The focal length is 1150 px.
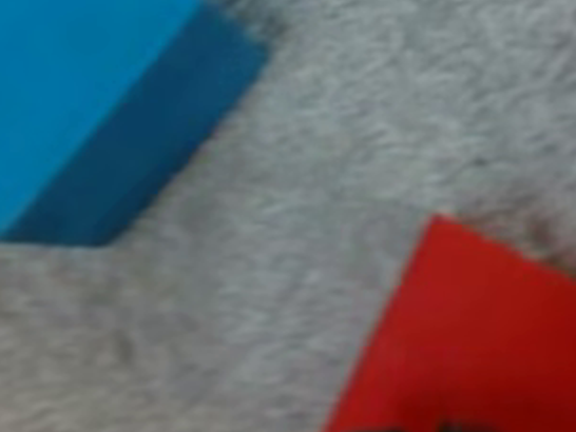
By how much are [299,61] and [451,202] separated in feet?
0.10

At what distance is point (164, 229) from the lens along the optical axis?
0.17 meters

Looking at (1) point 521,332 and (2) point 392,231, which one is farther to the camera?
(2) point 392,231

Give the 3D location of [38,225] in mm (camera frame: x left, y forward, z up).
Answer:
(31, 148, -1)

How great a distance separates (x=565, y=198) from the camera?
164mm

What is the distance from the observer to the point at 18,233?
0.14 m

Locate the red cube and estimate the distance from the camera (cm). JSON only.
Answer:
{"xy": [540, 368], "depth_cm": 12.9}

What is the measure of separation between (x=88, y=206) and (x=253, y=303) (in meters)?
0.03

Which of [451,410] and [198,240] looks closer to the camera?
[451,410]

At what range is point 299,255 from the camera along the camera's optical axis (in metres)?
0.17

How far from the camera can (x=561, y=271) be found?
164mm

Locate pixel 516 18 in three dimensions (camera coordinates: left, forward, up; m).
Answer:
(-0.033, 0.165, 0.028)

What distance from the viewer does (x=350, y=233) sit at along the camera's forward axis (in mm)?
169

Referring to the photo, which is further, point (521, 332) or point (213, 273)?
point (213, 273)

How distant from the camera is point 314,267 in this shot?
17.0 centimetres

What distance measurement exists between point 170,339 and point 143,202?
0.02m

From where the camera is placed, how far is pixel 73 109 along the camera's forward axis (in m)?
0.14
